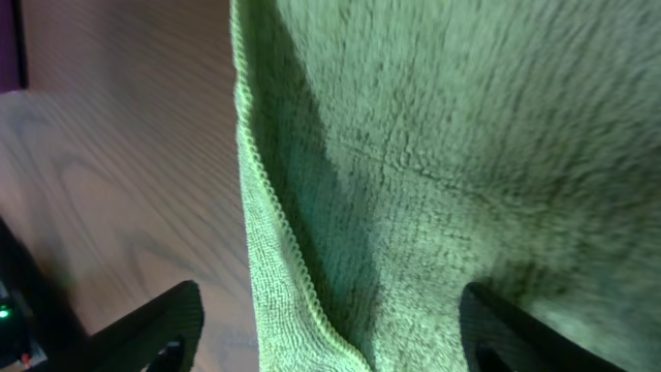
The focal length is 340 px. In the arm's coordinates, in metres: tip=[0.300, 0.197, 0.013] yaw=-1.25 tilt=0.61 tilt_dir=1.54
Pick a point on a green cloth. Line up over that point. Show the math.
Green cloth: at (448, 135)
Spot straight below the gripper: (358, 280)
Offset right in the image ≈ 0.024 m
Offset up in the image ≈ 0.048 m
Image right, in the arm's axes = (cos(yaw), sin(yaw)) = (cos(-1.25), sin(-1.25)) = (0.315, -0.949)
Image up, in the arm's axes = (-sin(yaw), cos(yaw)) = (0.949, 0.315)
Move = offset right · image right + offset up · image up = 0.024 · (0.315, -0.949) + 0.048 · (0.949, 0.315) = (0.053, -0.008) m
Goal = tip + move = (0.300, 0.197) + (0.053, -0.008) = (0.353, 0.189) m
Length of the move = √(0.053² + (-0.008)²) = 0.054 m
Lined up already (within 0.02 m)? 0.054 ≥ 0.02, so no
